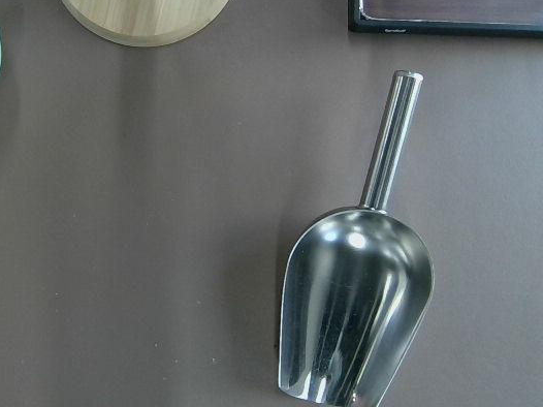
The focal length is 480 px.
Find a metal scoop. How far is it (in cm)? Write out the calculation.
Position in the image: (358, 282)
Endpoints: (313, 224), (427, 253)
Apparent size = sqrt((427 - 313)^2 + (253 - 224)^2) = 118 px
Actual size ≈ 7.6 cm
Depth = focal length * actual size / apparent size = 480 * 7.6 / 118 = 30.9 cm
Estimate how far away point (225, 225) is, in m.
0.36
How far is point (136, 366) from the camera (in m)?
0.35
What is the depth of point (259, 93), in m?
0.37
